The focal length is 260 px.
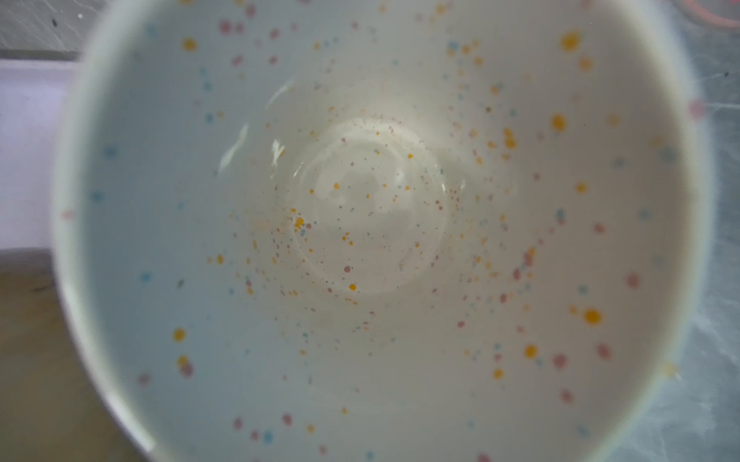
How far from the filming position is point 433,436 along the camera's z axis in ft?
0.164

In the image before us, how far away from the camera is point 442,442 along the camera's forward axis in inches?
1.92

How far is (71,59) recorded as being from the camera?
4.79 inches

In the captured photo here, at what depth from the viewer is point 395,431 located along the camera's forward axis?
52mm

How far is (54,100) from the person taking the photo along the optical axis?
118 millimetres

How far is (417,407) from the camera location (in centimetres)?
5.5

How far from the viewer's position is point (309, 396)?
56mm
